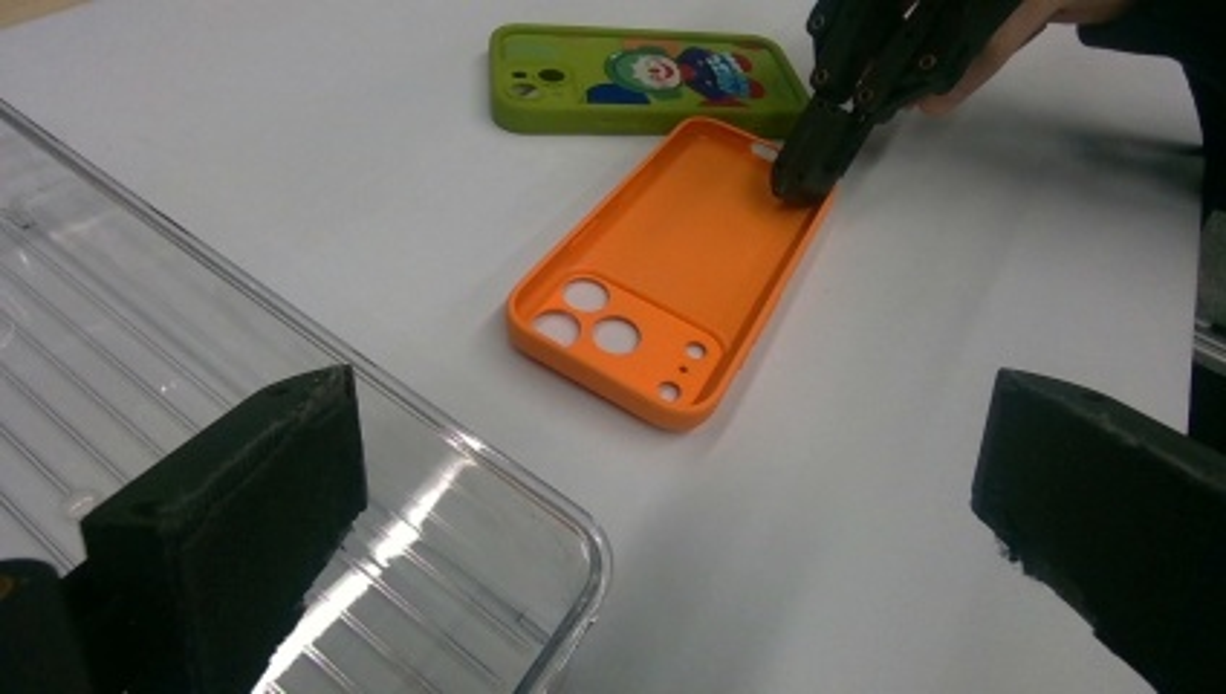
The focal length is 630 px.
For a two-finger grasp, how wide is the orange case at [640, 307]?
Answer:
78 mm, roughly.
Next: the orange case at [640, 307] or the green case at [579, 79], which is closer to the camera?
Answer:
That's the orange case.
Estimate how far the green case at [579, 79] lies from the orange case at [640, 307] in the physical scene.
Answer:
It comes to 132 mm.
